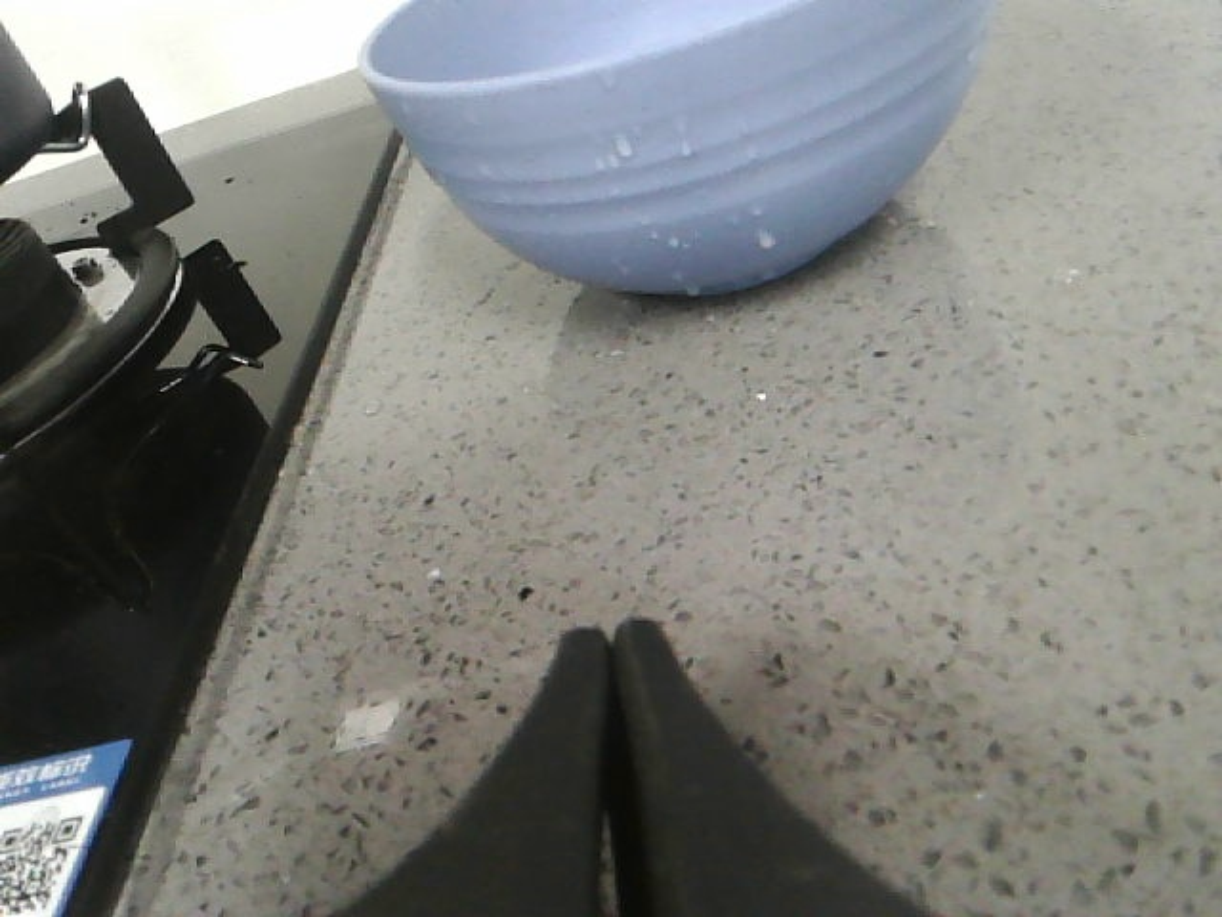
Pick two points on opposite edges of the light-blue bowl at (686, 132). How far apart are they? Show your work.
True span ~ 11.2 cm
Edge pixels: (409, 148), (932, 148)
Span in the image = 932 - 409 = 523 px
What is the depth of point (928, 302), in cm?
20.7
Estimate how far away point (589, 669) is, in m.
0.099
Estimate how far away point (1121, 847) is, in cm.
11.3
